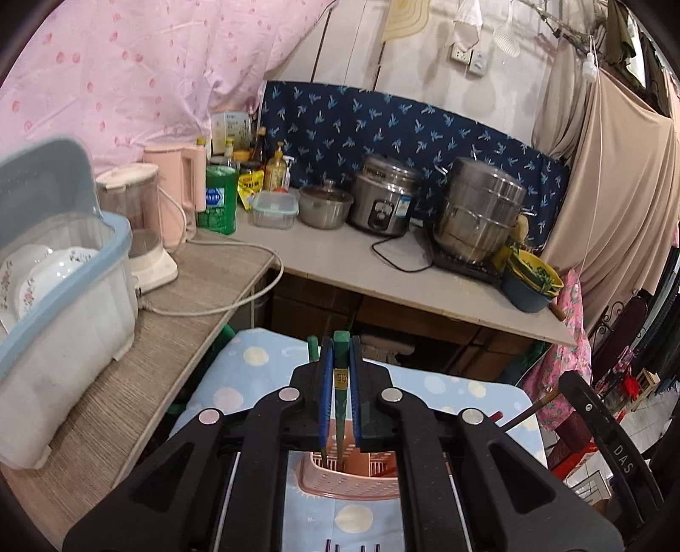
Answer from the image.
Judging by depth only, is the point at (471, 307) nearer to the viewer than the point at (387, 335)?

yes

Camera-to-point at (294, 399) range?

~7.6cm

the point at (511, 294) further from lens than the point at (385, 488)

yes

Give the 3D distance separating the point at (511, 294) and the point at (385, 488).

~76.1cm

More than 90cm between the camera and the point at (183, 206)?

no

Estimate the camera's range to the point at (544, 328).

~66.5cm

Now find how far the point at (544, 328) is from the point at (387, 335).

~68.6cm

